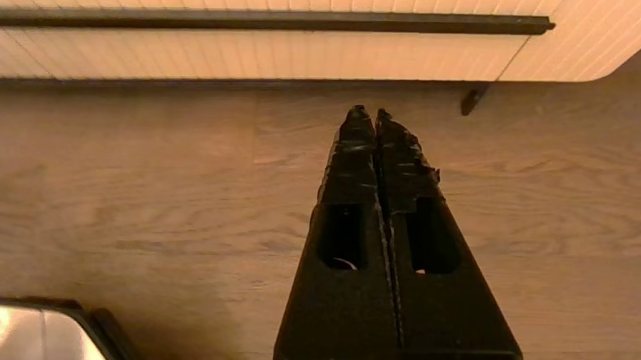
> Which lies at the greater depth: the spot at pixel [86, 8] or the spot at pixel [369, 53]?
The spot at pixel [369, 53]
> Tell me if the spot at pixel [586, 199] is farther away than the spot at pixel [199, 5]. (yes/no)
Yes
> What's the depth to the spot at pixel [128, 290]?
65.7 centimeters
